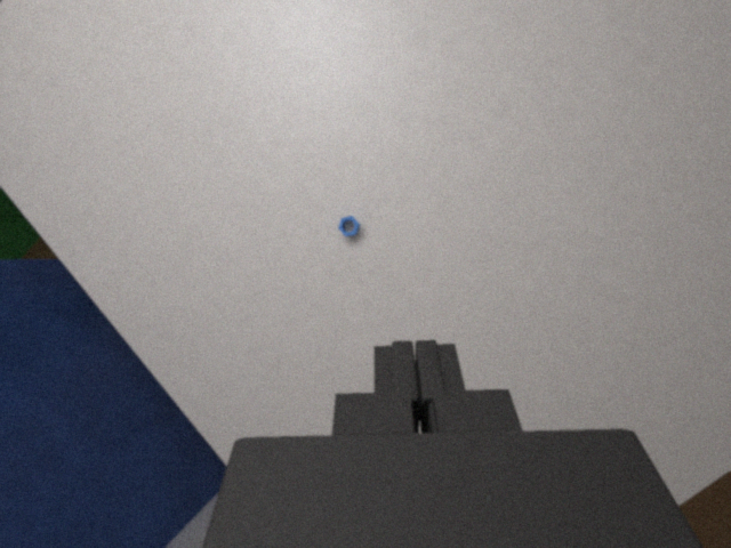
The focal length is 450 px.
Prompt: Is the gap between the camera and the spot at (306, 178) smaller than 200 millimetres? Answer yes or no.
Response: No

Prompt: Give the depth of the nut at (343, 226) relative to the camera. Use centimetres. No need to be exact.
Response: 39 centimetres

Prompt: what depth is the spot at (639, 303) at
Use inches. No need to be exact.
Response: 14 inches

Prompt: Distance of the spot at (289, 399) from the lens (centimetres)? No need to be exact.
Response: 41 centimetres

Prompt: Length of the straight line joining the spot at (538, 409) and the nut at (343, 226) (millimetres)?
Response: 223 millimetres

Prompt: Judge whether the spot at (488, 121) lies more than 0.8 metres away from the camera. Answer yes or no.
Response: No

